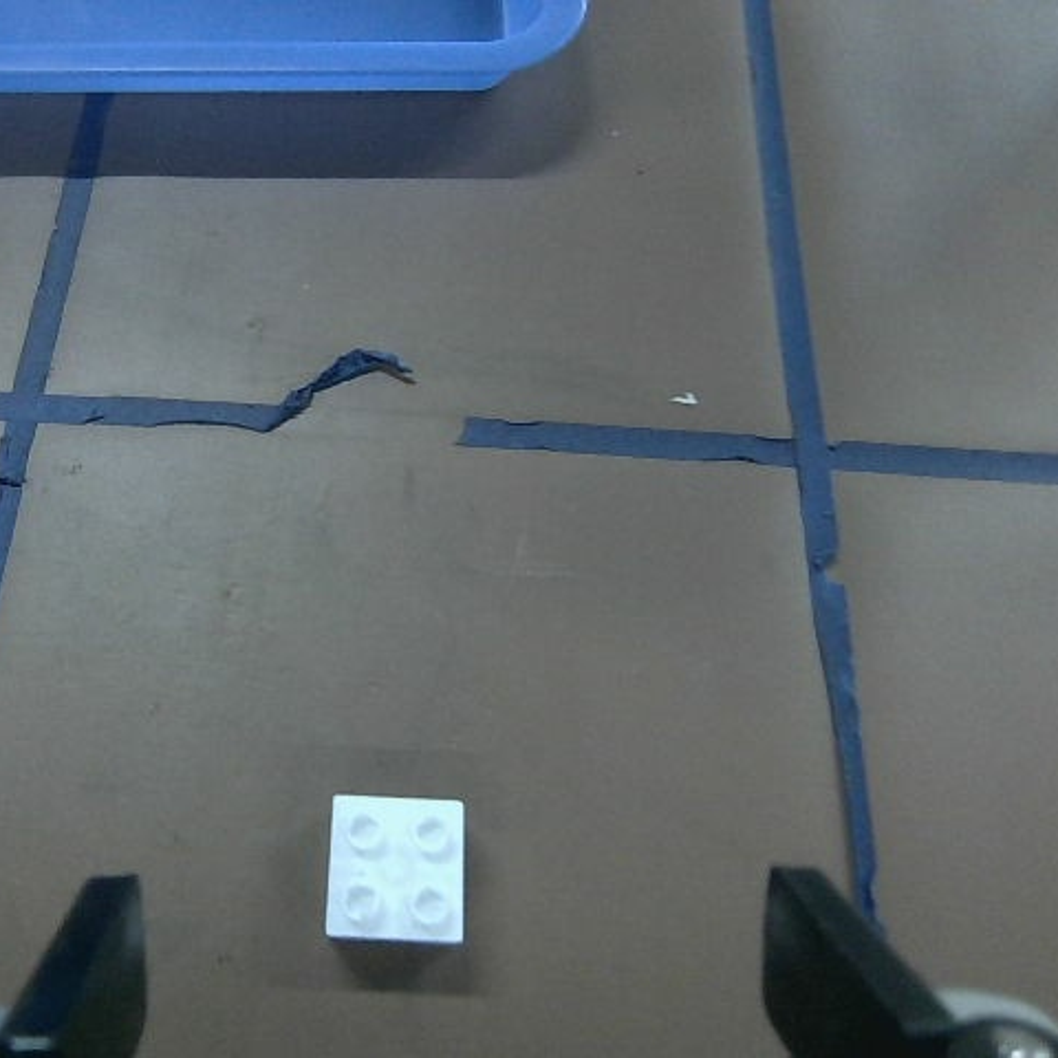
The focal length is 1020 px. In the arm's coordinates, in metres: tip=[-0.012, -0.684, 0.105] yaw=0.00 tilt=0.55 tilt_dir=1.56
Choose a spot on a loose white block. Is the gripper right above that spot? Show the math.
Loose white block: at (397, 867)
Going straight down, the gripper lands at: (428, 942)
Error right in the image ≈ -0.006 m
Error up in the image ≈ 0.017 m
Image right, in the arm's axes = (cos(yaw), sin(yaw)) = (cos(0.00), sin(0.00)) = (1.000, 0.000)
Image up, in the arm's axes = (-sin(yaw), cos(yaw)) = (0.000, 1.000)
Move = error right × image right + error up × image up = -0.006 × (1.000, 0.000) + 0.017 × (0.000, 1.000) = (-0.006, 0.017) m
Target = tip + move = (-0.012, -0.684) + (-0.006, 0.017) = (-0.018, -0.667) m
Length of the move = √((-0.006)² + 0.017²) = 0.018 m
Lined up (within 0.02 m)? 0.018 < 0.02, so yes
